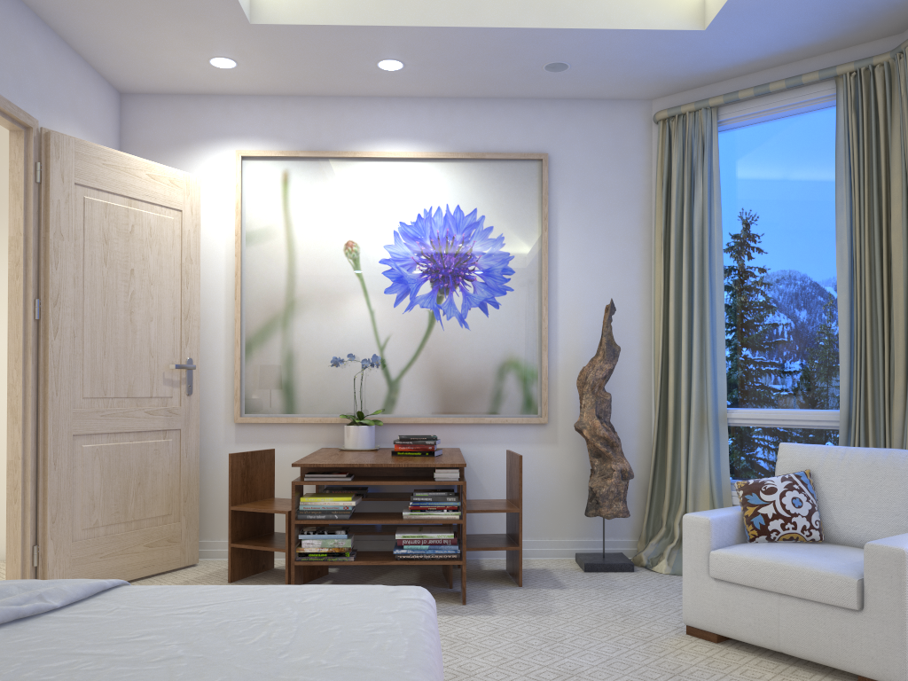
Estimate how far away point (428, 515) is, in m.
3.43
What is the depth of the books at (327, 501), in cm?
342.9
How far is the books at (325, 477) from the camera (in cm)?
341.7
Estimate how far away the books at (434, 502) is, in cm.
343.8
